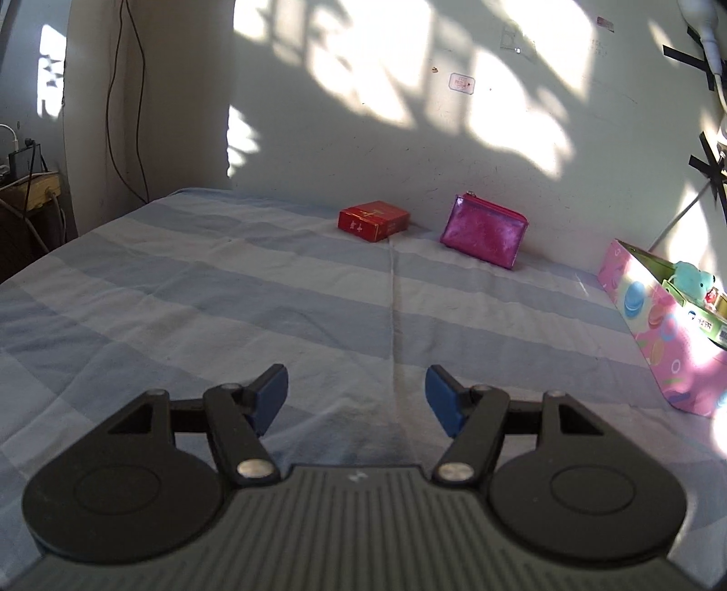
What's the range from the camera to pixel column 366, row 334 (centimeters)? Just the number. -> 25
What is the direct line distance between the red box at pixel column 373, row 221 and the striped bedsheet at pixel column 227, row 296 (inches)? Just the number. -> 8
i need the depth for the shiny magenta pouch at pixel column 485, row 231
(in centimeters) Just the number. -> 40
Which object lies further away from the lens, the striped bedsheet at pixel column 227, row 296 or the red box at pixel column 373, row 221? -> red box
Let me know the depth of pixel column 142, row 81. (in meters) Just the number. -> 0.43
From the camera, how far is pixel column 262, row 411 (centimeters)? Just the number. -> 10
